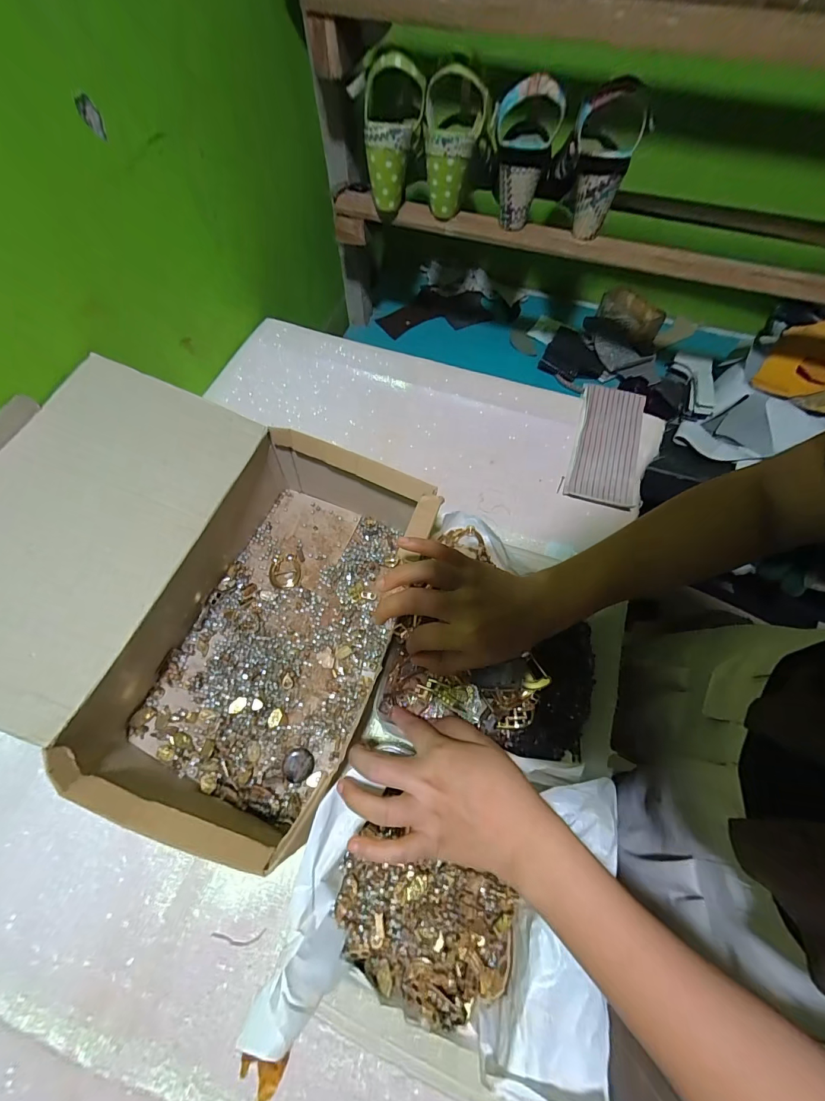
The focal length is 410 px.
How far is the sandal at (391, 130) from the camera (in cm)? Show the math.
Edges: (397, 49), (383, 218)
True size ≈ 22.4 cm
Apparent size = √((397 − 383)² + (218 − 49)²) = 170 px
Depth = focal length × true size / apparent size = 410 × 22.4 / 170 = 54.0 cm
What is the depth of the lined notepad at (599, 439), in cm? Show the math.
Edges: (622, 390), (597, 504)
True size ≈ 15.3 cm
Apparent size = √((622 − 597)² + (504 − 390)²) = 117 px
Depth = focal length × true size / apparent size = 410 × 15.3 / 117 = 53.6 cm
